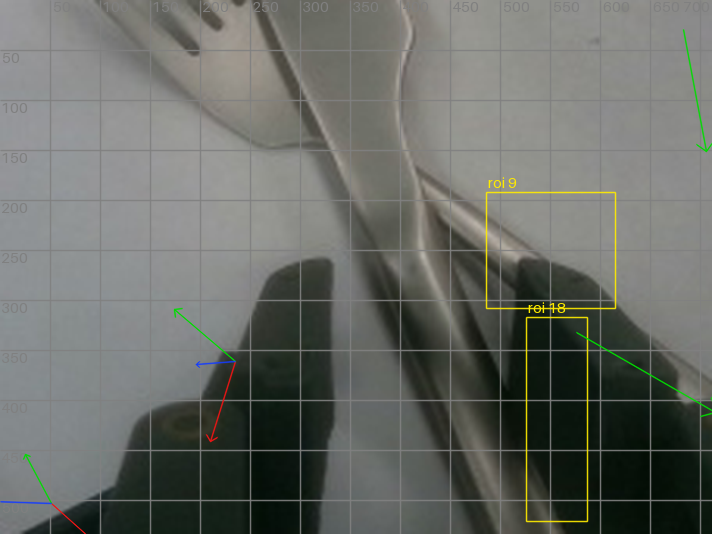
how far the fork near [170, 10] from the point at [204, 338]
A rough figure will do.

approximately 58 mm

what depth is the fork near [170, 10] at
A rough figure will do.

approximately 119 mm

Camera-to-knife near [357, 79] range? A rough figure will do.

approximately 110 mm

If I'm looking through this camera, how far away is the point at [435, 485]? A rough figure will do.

approximately 112 mm

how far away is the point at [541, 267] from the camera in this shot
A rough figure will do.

approximately 89 mm

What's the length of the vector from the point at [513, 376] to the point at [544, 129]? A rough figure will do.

approximately 43 mm

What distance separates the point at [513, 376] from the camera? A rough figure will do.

approximately 105 mm

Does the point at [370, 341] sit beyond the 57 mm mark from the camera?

yes

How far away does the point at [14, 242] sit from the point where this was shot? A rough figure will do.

approximately 119 mm

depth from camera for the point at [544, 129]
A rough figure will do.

approximately 117 mm

